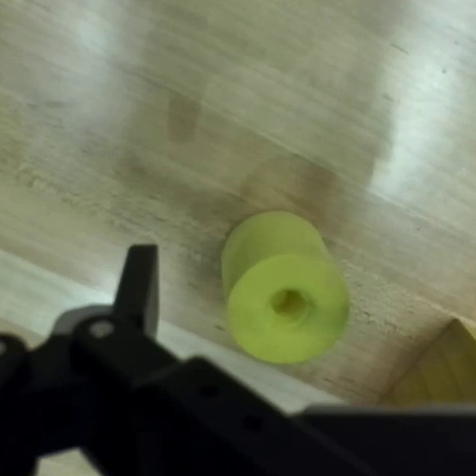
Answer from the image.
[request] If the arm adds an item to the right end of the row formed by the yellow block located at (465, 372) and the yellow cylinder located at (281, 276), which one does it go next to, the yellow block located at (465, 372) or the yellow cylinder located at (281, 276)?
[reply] The yellow block
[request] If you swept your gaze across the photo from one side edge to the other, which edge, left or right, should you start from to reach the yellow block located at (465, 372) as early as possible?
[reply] Right
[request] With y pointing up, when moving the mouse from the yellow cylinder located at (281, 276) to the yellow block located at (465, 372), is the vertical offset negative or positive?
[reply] Negative
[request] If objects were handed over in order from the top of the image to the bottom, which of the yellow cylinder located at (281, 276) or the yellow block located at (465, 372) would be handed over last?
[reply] The yellow block
